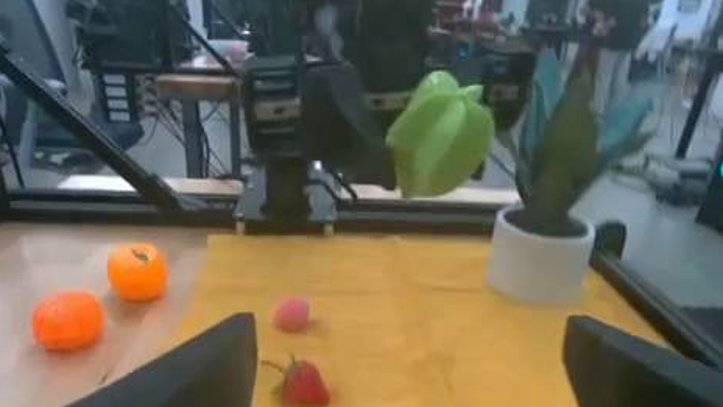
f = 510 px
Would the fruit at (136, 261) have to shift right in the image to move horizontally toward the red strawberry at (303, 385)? Yes
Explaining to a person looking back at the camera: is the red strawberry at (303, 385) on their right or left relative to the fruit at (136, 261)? Left
